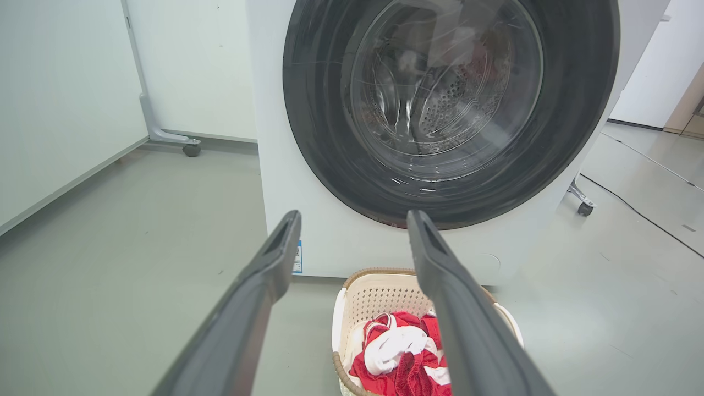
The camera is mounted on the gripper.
The real-world distance between the spot at (x=491, y=16) and the spot at (x=501, y=176) is approximately 10.0 inches.
The distance from the camera to the basket at pixel (x=374, y=297) is 21.8 inches.
The distance from the camera to the spot at (x=312, y=230) minus the distance to the spot at (x=491, y=16) comes out to 8.3 inches.
Seen from the camera, the spot at (x=89, y=92) lies at a depth of 32.8 inches.
Of the spot at (x=501, y=176) and the spot at (x=580, y=289), the shallower in depth is the spot at (x=501, y=176).
The spot at (x=173, y=125) sits 47.6 inches from the camera.
